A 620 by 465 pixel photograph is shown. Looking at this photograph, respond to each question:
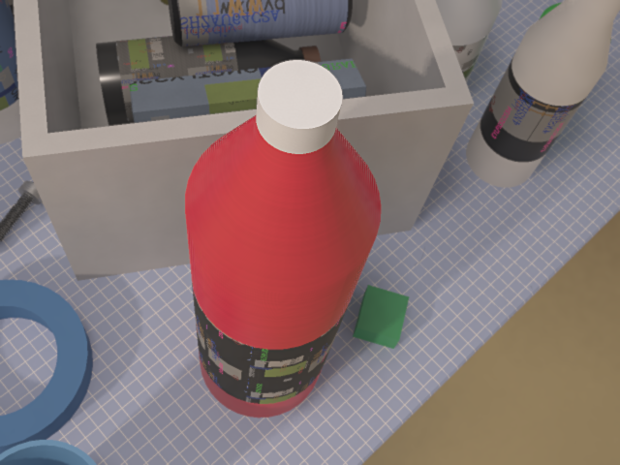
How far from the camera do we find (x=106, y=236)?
50.0cm

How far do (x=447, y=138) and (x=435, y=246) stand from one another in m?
0.137

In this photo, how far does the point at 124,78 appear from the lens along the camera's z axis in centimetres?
55.8

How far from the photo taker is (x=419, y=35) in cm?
48.1

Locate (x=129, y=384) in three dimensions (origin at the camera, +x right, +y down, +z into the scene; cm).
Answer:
(-12.6, 10.6, 52.2)

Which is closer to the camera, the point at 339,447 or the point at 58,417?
the point at 58,417

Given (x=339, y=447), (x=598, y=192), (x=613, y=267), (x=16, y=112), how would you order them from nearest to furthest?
(x=339, y=447) < (x=16, y=112) < (x=598, y=192) < (x=613, y=267)

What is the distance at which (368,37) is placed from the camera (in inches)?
23.20

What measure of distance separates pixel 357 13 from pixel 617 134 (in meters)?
0.259

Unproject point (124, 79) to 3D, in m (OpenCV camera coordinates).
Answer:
(-0.139, -0.114, 0.558)

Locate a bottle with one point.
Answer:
(277, 241)

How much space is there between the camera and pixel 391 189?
1.730 feet

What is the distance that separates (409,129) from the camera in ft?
1.508

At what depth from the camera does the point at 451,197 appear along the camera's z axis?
0.618m

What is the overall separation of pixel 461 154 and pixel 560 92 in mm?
136

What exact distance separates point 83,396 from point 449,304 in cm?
27.6

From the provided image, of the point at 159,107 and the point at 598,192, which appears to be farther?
the point at 598,192

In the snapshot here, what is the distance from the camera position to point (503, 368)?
1.412 metres
